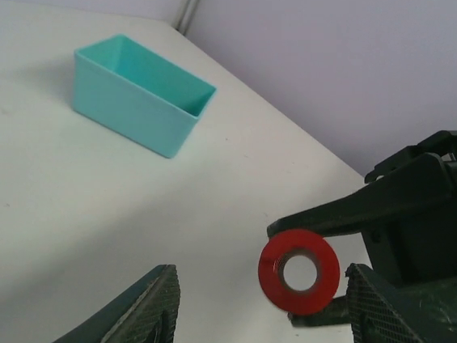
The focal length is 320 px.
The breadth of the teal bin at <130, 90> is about 14 centimetres.
